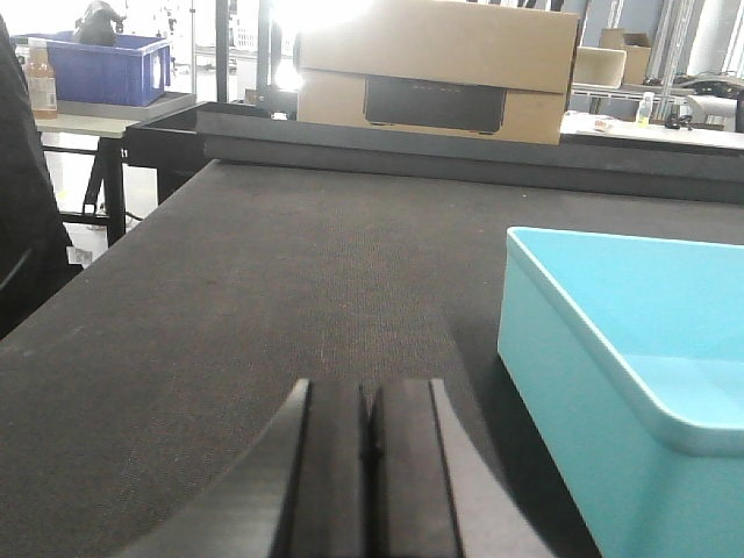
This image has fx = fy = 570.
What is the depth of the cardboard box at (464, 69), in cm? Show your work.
True size ≈ 46.0 cm
Endpoints: (300, 53), (571, 80)
Apparent size = √((571 − 300)² + (80 − 53)²) = 272 px
Distance = focal length × true size ÷ apparent size = 570 × 46.0 ÷ 272 = 96.4 cm
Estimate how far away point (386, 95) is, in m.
1.038
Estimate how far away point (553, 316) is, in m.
0.335
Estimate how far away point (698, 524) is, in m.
0.239
